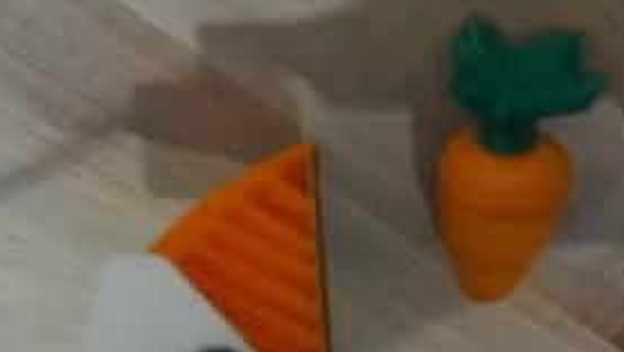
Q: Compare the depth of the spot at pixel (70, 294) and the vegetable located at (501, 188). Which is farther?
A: The spot at pixel (70, 294), by depth.
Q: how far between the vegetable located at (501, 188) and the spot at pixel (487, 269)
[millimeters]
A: It comes to 24 mm.
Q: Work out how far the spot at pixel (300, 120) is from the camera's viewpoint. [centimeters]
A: Maybe 19 cm.
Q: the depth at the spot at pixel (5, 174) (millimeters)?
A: The depth is 193 mm.
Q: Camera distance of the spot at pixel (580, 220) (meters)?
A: 0.21 m, roughly.
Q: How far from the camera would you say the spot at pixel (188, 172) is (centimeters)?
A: 20 cm from the camera.
